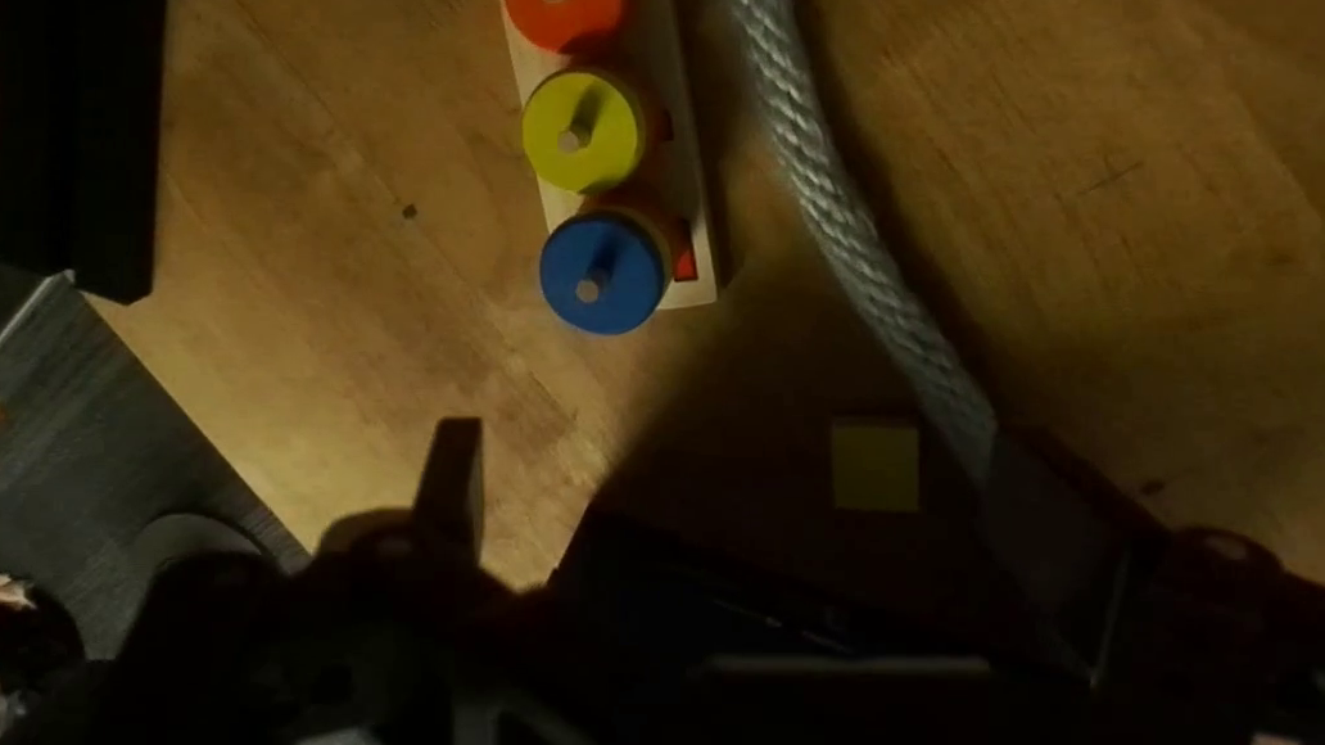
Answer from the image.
[request] Camera-to-round yellow block seen at (591,129) range, in centimetres? Digits only.
[reply] 27.0
[request] If I drew a straight line from the wooden board seen at (692,294) to the table seen at (351,118), how long would it be, in centimetres? Digits only.
[reply] 13.6
[request] Tell me which of the round blue block seen at (613,267) and the table seen at (351,118) sits nearer to the lens.
[reply] round blue block
[request] I want to know how far the dark bars seen at (117,80) is from the camera. (in centimetres) Digits only.
[reply] 34.3
[request] Could you tell me whether the round blue block seen at (613,267) would fit into a gap 2 centimeters wide? (yes/no)
[reply] no
